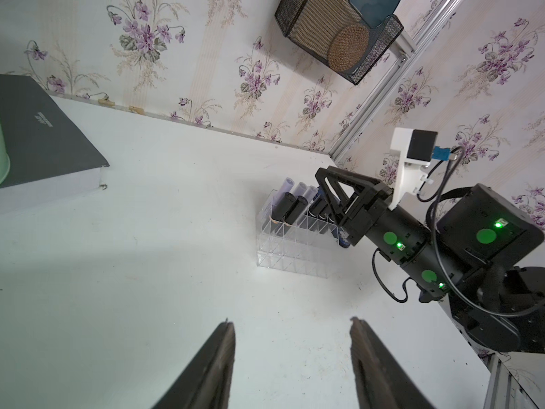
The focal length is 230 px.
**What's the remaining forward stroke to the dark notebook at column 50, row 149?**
19.2 cm

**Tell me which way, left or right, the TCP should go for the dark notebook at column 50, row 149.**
Left

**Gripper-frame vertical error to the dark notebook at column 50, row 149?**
2.1 cm up

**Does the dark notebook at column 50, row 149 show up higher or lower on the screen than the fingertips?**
Higher

